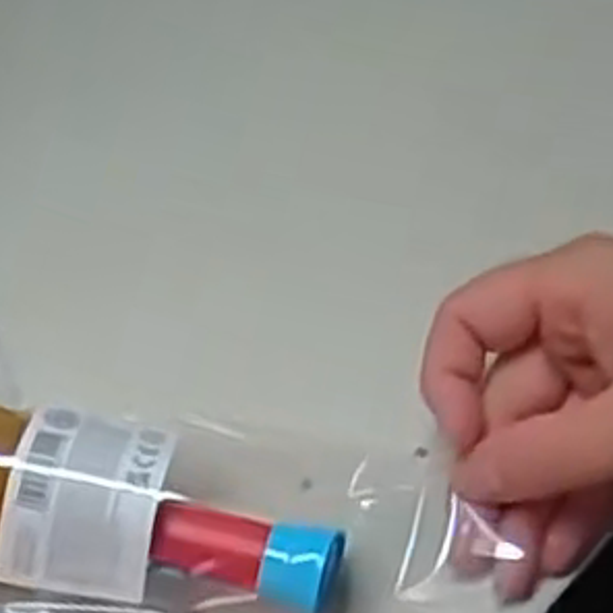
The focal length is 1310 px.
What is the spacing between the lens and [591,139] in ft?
1.916

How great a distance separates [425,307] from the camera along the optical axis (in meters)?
0.606

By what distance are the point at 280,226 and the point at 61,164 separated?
0.344 feet

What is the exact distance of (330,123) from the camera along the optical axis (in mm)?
564

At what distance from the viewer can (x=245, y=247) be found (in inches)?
22.92

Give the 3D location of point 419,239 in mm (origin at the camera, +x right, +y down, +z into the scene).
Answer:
(52, -31, 599)

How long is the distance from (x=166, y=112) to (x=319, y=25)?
7.3 cm

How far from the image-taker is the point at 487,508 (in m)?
0.374

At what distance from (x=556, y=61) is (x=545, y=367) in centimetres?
22.4

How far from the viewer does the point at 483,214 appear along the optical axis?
0.598 metres

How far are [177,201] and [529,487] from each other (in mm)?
254

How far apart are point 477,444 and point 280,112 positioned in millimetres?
228

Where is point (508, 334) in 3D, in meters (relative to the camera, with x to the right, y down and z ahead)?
(0.057, 0.008, 0.370)

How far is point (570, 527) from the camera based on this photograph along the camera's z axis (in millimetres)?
374

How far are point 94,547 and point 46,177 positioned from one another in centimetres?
22.0

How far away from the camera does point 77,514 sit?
0.352 meters

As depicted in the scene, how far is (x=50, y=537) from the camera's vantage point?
0.349 metres

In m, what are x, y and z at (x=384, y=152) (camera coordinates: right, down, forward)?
(0.034, -0.068, 0.577)
